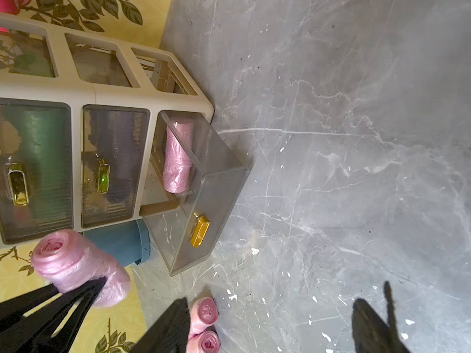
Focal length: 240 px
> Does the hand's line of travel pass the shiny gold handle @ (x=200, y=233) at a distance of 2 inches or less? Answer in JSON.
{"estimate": false}
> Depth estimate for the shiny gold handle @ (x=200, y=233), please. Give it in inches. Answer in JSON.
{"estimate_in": 12.3}
